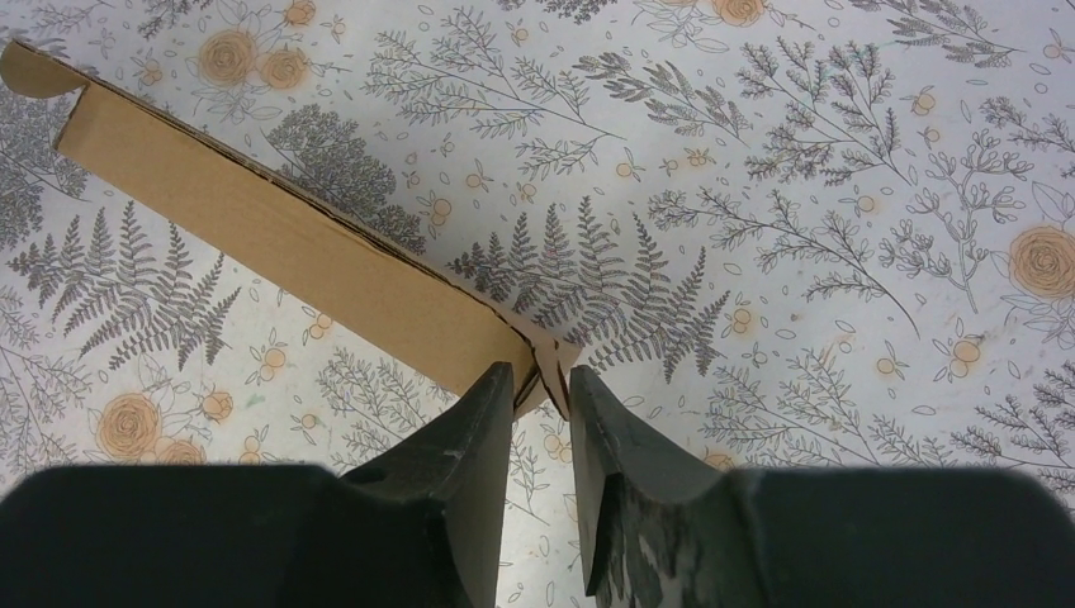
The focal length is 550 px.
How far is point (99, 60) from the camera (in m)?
0.359
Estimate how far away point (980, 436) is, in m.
0.282
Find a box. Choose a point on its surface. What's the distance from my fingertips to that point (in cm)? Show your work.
Where the fingertips would meet: at (539, 377), depth ≈ 14.9 cm
Box: at (218, 193), depth ≈ 18.9 cm
Ahead = object depth - fingertip depth = 18.9 - 14.9 = 4.0 cm
Right of the fingertips ≈ -11.2 cm
Down from the fingertips ≈ -5.9 cm
Straight-line distance = √(ahead² + right² + down²) = √(4.0² + (-11.2)² + (-5.9)²) = 13.3 cm
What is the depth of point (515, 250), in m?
0.316
